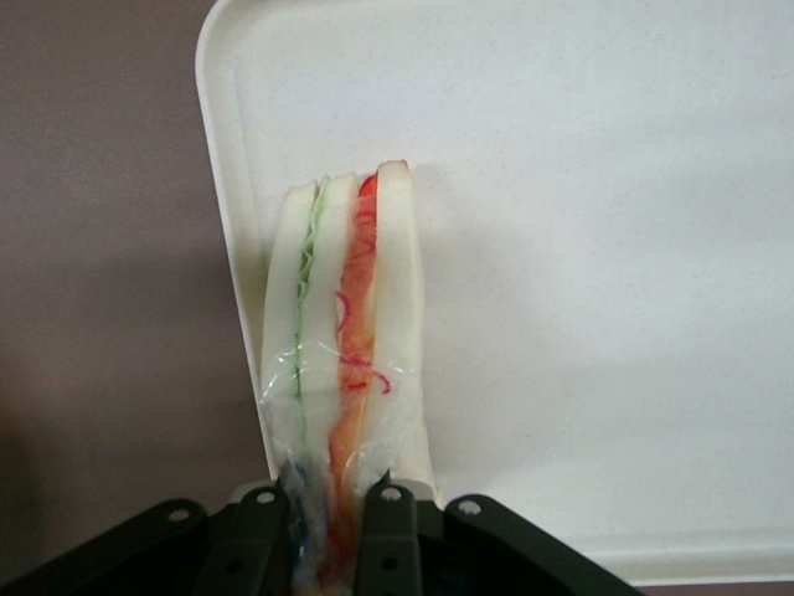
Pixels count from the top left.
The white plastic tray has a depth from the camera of 7.6 inches.
